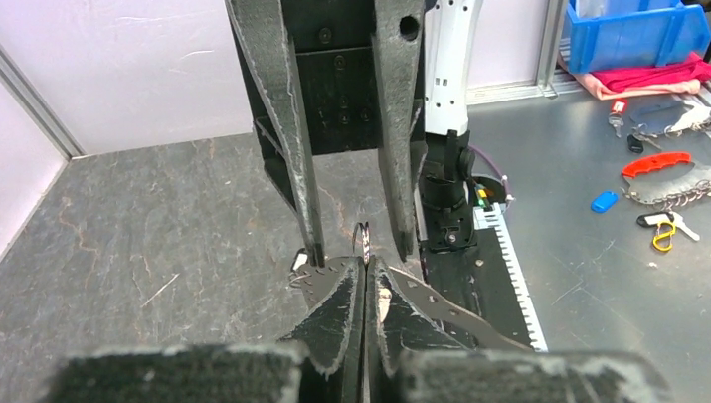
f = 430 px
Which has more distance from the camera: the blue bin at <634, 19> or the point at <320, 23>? The blue bin at <634, 19>
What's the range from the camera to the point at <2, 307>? 67.2 centimeters
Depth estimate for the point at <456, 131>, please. 54.8 centimeters
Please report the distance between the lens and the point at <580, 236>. 59.7 centimeters
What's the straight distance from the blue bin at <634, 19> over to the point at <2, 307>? 113.8 centimeters
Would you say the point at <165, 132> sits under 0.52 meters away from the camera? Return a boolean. False
